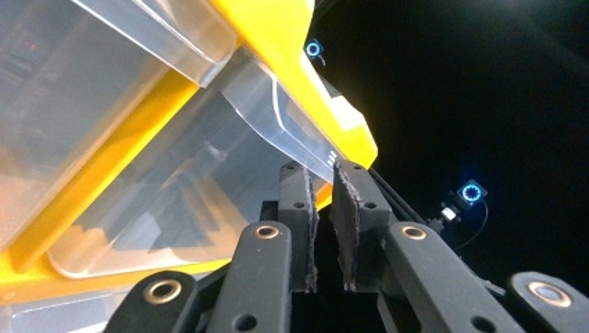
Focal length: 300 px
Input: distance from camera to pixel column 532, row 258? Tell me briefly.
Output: Pixel column 532, row 258 has a depth from the camera of 881 millimeters.
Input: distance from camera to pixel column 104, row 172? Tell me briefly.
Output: Pixel column 104, row 172 has a depth from the camera of 73 millimeters.
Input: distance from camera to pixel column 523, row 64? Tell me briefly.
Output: Pixel column 523, row 64 has a depth from the camera of 865 millimeters.
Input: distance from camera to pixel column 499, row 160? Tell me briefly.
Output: Pixel column 499, row 160 has a depth from the camera of 915 millimeters.
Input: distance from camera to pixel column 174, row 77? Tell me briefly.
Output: Pixel column 174, row 77 has a depth from the camera of 69 millimeters.
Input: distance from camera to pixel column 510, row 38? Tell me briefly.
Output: Pixel column 510, row 38 has a depth from the camera of 873 millimeters.
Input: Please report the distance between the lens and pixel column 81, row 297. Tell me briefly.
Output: Measured from the camera, pixel column 81, row 297 is 101 millimeters away.
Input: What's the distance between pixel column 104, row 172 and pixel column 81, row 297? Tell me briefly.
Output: distance from pixel column 104, row 172 to pixel column 81, row 297 is roughly 57 millimeters
